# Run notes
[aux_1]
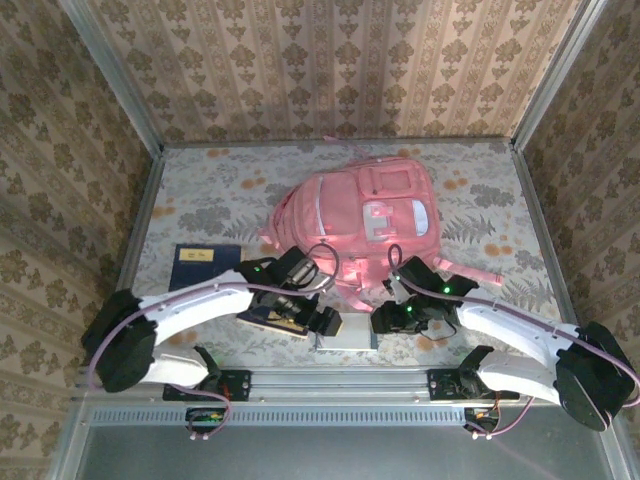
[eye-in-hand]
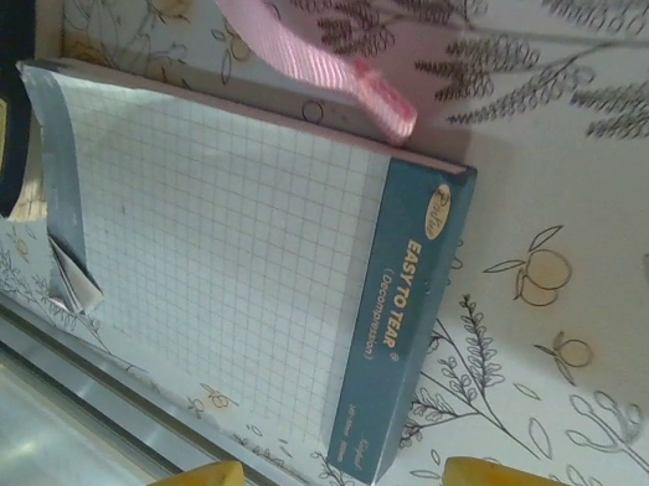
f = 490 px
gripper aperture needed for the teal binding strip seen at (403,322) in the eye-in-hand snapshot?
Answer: 1.8 cm
